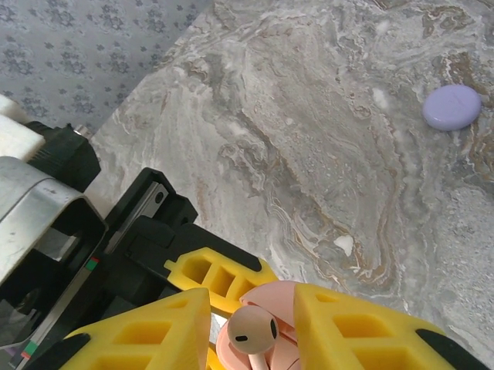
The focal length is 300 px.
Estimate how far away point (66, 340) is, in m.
0.062
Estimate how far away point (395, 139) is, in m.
0.331
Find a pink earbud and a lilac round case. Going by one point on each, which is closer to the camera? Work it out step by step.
Pink earbud: pixel (252, 327), depth ≈ 9.9 cm
Lilac round case: pixel (451, 107), depth ≈ 29.6 cm
Depths: 9.9 < 29.6
Closer: pink earbud
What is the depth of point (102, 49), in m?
0.595
